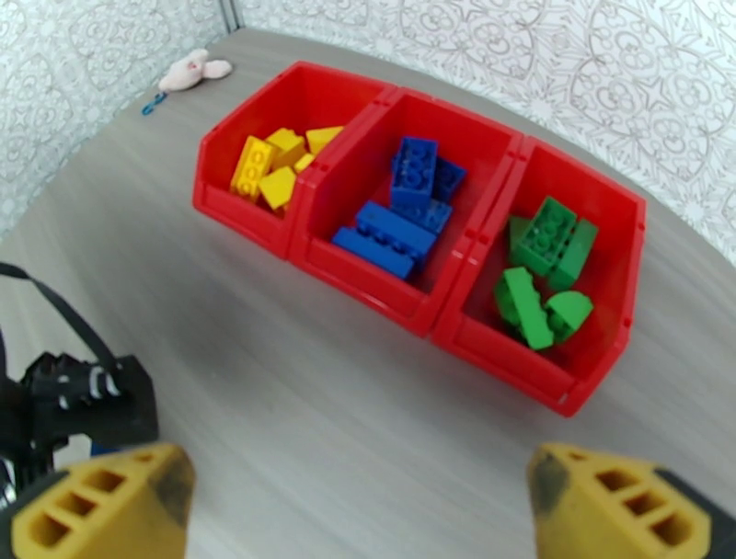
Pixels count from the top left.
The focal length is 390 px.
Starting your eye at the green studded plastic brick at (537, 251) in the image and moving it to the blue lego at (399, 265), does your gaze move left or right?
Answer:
left
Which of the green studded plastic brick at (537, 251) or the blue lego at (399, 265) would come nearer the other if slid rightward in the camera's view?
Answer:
the blue lego
